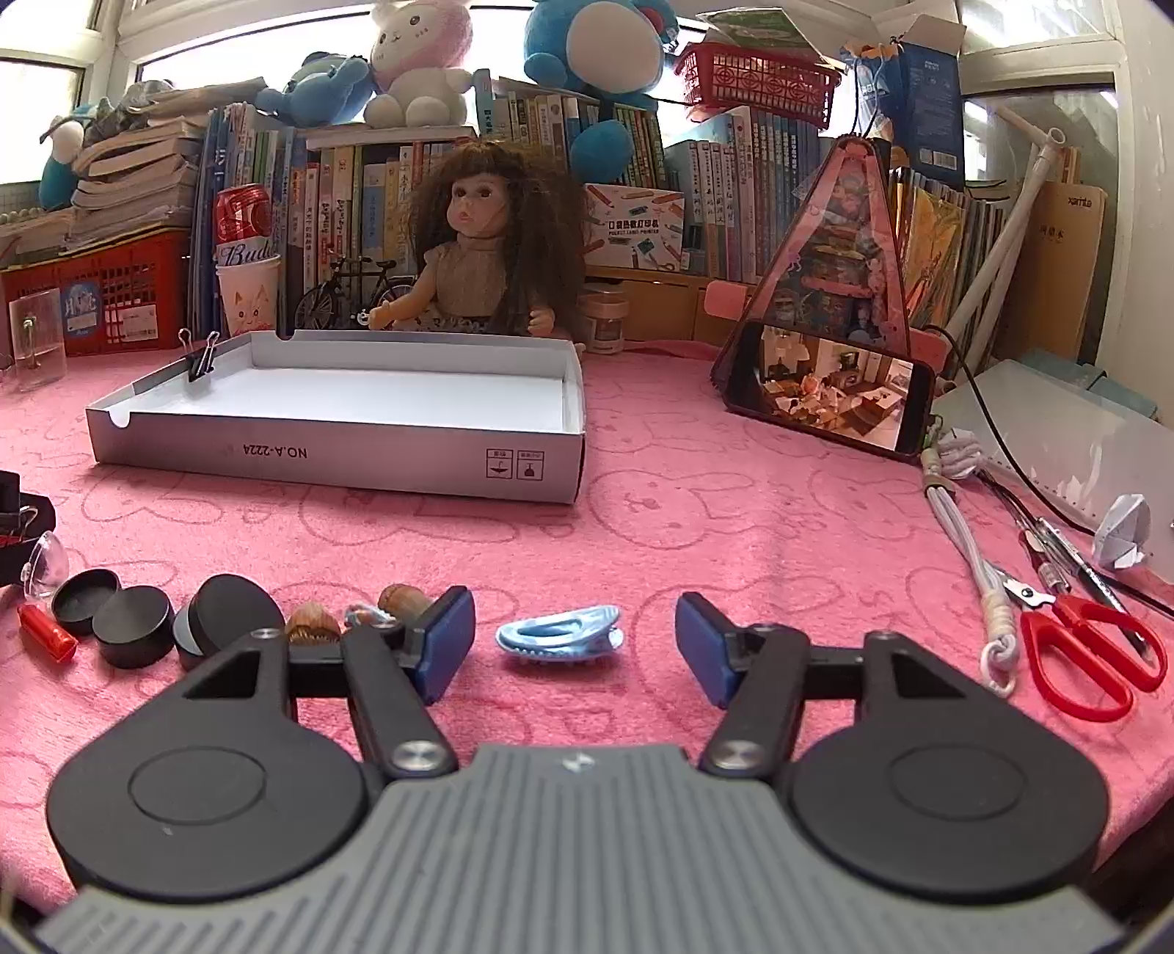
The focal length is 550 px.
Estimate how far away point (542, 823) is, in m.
0.046
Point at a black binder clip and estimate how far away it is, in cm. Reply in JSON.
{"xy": [202, 360], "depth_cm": 35.1}
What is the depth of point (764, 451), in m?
0.353
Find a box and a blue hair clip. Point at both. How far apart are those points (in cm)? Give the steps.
Box: at (338, 459), depth ≈ 24.4 cm
Blue hair clip: at (562, 637), depth ≈ 15.7 cm
Offset across the image ≈ 12.3 cm
Depth offset = 24.4 − 15.7 = 8.7 cm
Straight-line distance = √(offset across the image² + depth offset²) = √(12.3² + 8.7²) = 15.1 cm
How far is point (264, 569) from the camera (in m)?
0.185
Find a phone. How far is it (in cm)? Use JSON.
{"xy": [830, 393], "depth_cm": 39.3}
